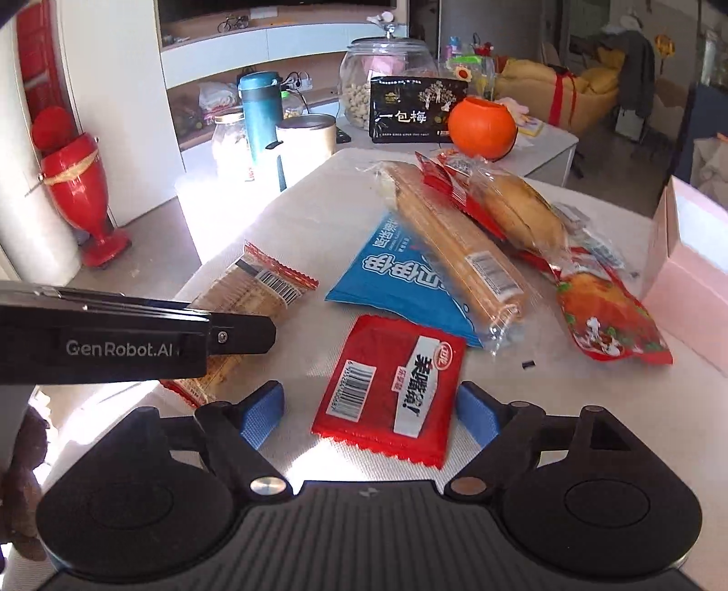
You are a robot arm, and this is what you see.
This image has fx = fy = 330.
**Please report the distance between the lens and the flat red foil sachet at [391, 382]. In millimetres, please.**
160 mm

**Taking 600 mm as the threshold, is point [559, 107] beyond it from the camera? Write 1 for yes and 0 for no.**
1

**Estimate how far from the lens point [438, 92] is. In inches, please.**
26 in

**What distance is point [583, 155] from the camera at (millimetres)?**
1912 mm

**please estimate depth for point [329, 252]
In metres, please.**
0.24 m

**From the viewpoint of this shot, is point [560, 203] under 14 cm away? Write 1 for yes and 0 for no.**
0

